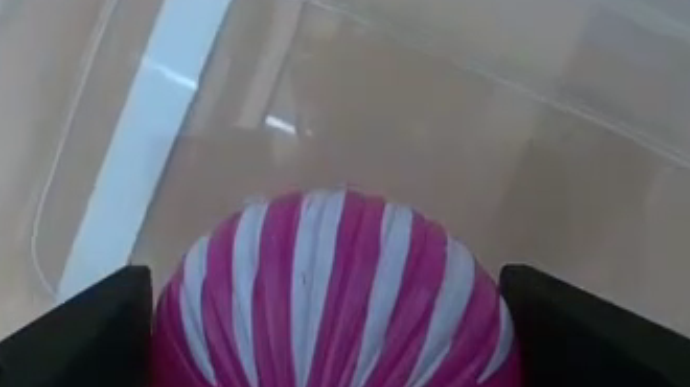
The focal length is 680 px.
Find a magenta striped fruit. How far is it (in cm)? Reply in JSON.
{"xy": [337, 379], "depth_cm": 7.8}
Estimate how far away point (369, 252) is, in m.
0.084
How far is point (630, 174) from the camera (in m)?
0.127
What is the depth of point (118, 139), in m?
0.138
